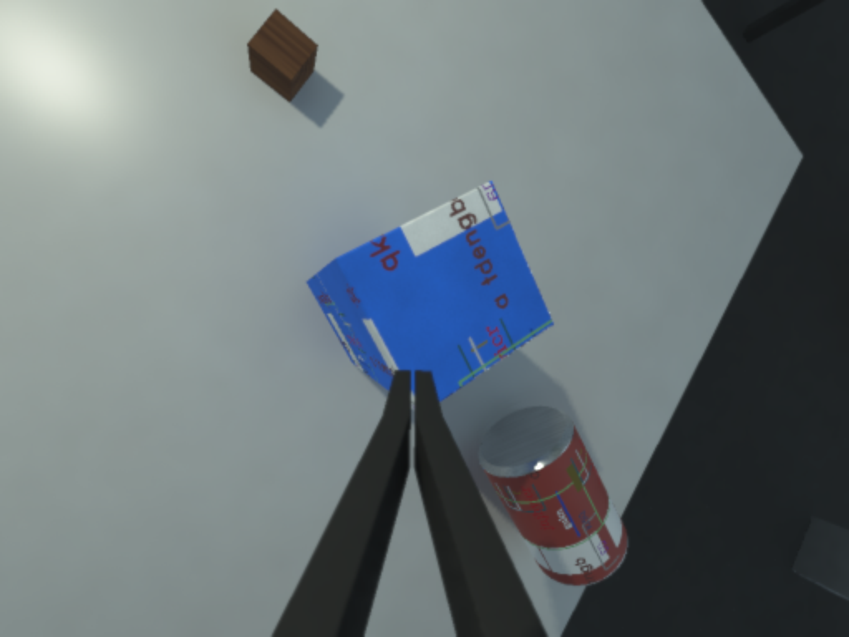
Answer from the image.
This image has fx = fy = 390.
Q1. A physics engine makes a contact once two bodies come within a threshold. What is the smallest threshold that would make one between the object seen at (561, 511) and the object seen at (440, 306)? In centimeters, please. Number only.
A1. 10.4

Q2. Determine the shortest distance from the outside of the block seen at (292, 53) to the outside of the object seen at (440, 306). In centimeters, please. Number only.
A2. 10.8

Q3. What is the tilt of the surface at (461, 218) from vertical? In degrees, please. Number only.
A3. 90

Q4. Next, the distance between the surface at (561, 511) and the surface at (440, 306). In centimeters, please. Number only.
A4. 19.5

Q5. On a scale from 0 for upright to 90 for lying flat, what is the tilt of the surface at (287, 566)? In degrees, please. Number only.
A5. 90

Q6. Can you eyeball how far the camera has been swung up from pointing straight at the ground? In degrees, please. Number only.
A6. 21

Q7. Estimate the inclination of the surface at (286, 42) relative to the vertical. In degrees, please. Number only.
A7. 90

